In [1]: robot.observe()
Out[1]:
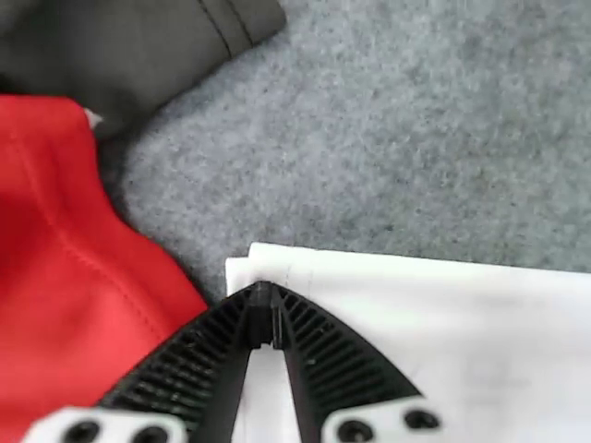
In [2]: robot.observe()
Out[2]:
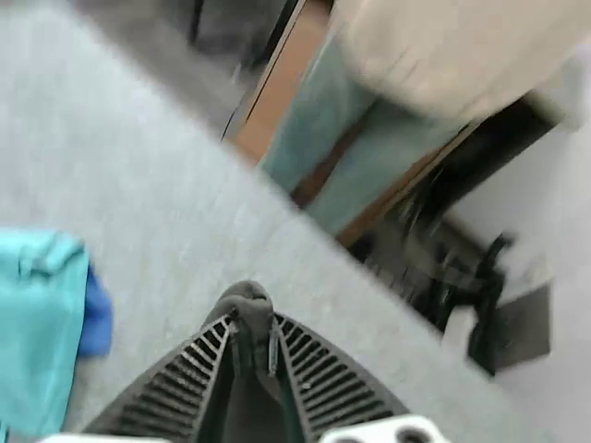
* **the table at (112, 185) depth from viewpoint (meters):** 0.44
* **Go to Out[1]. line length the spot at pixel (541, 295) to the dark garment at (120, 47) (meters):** 0.13
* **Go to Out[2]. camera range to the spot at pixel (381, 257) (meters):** 1.46
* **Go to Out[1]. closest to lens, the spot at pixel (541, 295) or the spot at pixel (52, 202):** spot at pixel (52, 202)
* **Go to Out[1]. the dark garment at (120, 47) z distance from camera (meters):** 0.10
